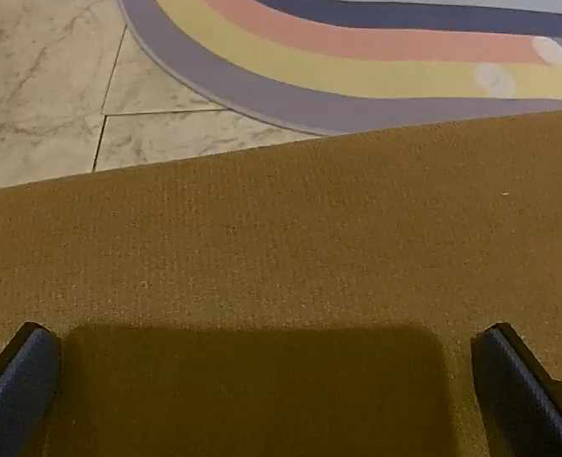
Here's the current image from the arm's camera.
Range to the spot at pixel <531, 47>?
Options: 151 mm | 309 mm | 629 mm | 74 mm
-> 629 mm
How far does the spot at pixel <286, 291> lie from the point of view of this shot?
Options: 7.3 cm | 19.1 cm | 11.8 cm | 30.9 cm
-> 11.8 cm
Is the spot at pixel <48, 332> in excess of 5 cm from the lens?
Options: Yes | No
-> Yes
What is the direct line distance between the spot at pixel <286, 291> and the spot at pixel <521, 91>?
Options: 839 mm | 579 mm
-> 579 mm
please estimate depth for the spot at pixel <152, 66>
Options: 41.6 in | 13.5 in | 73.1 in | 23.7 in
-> 23.7 in
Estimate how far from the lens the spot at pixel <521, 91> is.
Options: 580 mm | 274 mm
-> 580 mm
